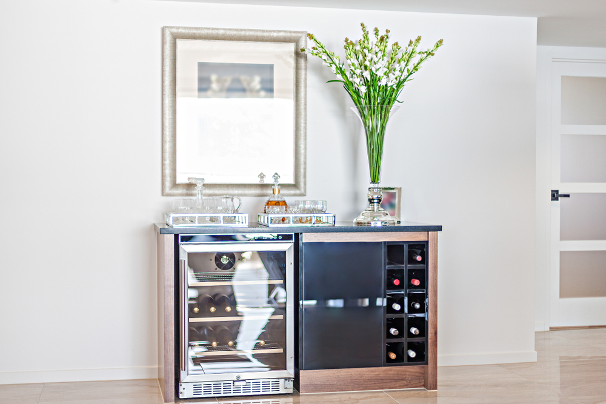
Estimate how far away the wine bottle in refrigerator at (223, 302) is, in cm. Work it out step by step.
Edges: (223, 294), (223, 310)
Physical span ≈ 9.1 cm
Apparent span = 310 − 294 = 16 px
Focal length ≈ 560 px
Distance from the camera = focal length × physical span ÷ apparent span = 560 × 9.1 ÷ 16 = 318.5 cm
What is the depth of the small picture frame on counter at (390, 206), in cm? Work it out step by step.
Edges: (399, 186), (397, 223)
Physical span ≈ 23.1 cm
Apparent span = √((399 − 397)² + (223 − 186)²) = 37 px
Distance from the camera = focal length × physical span ÷ apparent span = 560 × 23.1 ÷ 37 = 349.6 cm
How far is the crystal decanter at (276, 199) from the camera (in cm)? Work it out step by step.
Edges: (278, 173), (268, 213)
Physical span ≈ 24.6 cm
Apparent span = √((278 − 268)² + (213 − 173)²) = 41 px
Distance from the camera = focal length × physical span ÷ apparent span = 560 × 24.6 ÷ 41 = 336.0 cm
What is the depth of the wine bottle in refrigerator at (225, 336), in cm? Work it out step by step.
Edges: (223, 325), (223, 345)
Physical span ≈ 10.6 cm
Apparent span = 345 − 325 = 20 px
Distance from the camera = focal length × physical span ÷ apparent span = 560 × 10.6 ÷ 20 = 296.8 cm
